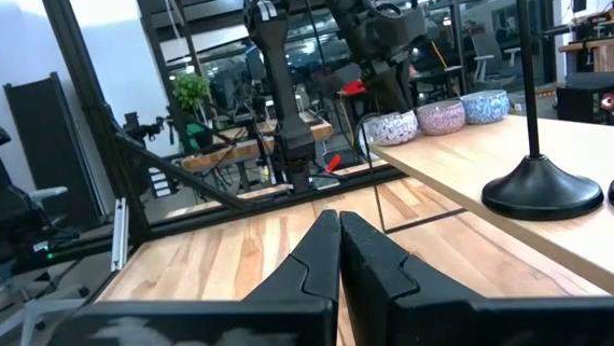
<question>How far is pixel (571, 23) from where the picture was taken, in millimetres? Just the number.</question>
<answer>3394</answer>
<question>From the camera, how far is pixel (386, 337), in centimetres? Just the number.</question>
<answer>6.5</answer>
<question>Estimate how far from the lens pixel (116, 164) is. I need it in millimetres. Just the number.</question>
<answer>723</answer>
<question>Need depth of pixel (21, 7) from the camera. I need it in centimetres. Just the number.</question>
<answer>245.3</answer>
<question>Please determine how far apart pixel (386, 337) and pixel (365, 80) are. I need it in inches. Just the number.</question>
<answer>17.7</answer>
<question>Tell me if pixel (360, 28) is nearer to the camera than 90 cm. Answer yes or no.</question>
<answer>yes</answer>
